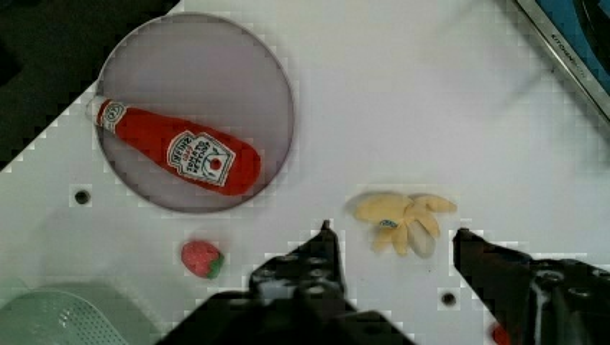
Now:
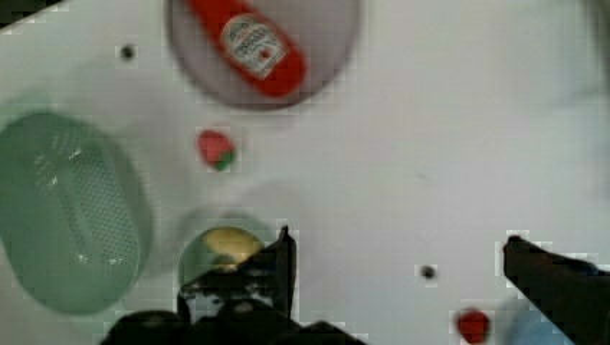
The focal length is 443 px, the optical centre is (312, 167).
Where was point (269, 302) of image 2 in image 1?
on the gripper
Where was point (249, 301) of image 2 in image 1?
on the gripper
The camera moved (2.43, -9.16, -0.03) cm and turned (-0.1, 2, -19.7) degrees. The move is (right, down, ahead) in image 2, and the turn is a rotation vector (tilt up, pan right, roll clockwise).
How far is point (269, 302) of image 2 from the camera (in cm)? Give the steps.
Same point in image 1: it moves with the camera, so can't triangulate
Estimated depth ≈ 10.9 cm
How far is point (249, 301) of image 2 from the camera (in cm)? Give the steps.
Same point in image 1: it moves with the camera, so can't triangulate
Estimated depth ≈ 10.1 cm
